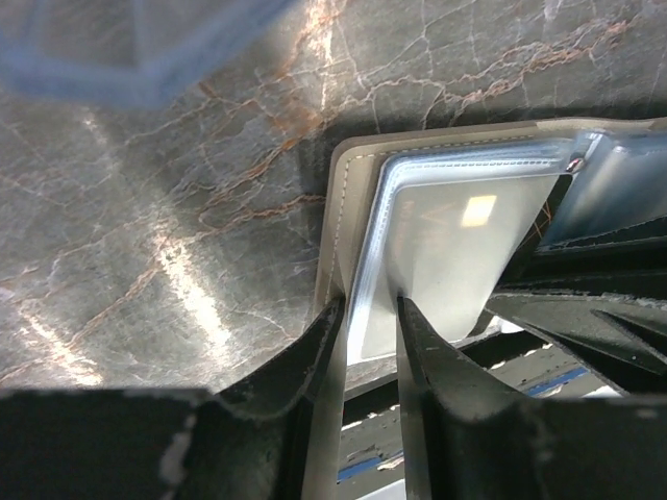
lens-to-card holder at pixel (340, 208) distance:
5 in
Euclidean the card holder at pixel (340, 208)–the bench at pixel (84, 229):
2 in
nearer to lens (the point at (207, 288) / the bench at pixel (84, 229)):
The bench at pixel (84, 229)
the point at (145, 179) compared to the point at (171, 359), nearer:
The point at (145, 179)
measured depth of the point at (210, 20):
3 in
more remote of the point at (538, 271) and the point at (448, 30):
The point at (538, 271)
